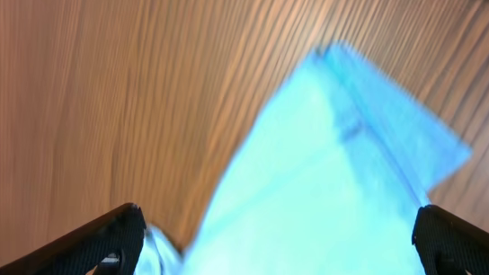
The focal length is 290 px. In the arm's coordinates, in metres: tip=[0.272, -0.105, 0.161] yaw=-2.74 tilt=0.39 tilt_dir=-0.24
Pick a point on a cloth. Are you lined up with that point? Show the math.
Cloth: pixel (348, 151)
Spot straight below the gripper: (341, 117)
Error right in the picture ≈ 0.007 m
Error up in the picture ≈ -0.030 m
Picture right, in the arm's axes = (cos(yaw), sin(yaw)) = (cos(-2.74), sin(-2.74)) = (-0.920, -0.391)
Picture up, in the arm's axes = (-sin(yaw), cos(yaw)) = (0.391, -0.920)
Move = error right × picture right + error up × picture up = 0.007 × (-0.920, -0.391) + (-0.030) × (0.391, -0.920) = (-0.018, 0.025) m
Goal = tip + move = (0.272, -0.105) + (-0.018, 0.025) = (0.254, -0.080) m
Length of the move = √((-0.018)² + 0.025²) = 0.031 m
Lined up (within 0.02 m)? 0.031 ≥ 0.02, so no
